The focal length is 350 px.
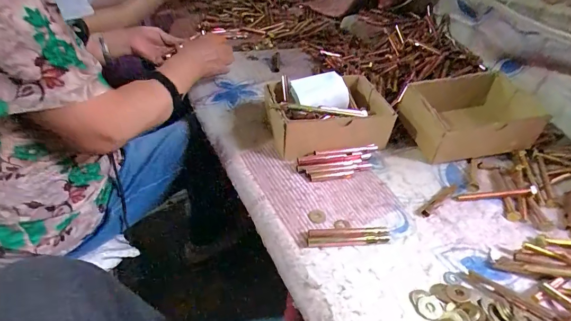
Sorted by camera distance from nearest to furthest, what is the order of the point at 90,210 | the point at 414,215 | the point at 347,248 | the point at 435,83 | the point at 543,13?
the point at 347,248 → the point at 414,215 → the point at 90,210 → the point at 435,83 → the point at 543,13

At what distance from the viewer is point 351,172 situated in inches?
20.70

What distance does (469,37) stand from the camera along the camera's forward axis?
0.827m

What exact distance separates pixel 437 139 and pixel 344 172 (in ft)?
0.499

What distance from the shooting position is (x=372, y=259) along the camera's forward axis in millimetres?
417

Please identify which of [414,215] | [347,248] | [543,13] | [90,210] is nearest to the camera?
[347,248]

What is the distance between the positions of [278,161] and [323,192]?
9.1cm

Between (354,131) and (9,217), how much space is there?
19.62 inches

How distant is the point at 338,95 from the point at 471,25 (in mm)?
468

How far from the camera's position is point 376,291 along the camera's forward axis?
15.18 inches

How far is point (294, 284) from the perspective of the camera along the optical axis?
397mm

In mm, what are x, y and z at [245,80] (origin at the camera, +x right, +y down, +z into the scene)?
(-82, -163, 709)

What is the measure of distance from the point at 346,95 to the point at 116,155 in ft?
1.294

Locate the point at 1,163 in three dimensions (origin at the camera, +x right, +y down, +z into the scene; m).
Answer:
(-0.361, 0.004, 0.440)

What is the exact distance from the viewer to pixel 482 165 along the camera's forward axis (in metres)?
0.561

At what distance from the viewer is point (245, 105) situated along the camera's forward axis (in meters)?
0.646

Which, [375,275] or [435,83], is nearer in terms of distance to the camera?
[375,275]

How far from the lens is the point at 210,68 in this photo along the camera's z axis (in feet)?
2.179

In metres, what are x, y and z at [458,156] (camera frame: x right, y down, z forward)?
(0.279, -0.006, 0.558)

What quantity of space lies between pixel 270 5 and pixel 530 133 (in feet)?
2.783

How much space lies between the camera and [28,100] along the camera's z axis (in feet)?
1.254

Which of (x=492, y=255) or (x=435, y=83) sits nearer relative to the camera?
(x=492, y=255)

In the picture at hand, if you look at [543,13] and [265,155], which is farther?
[543,13]
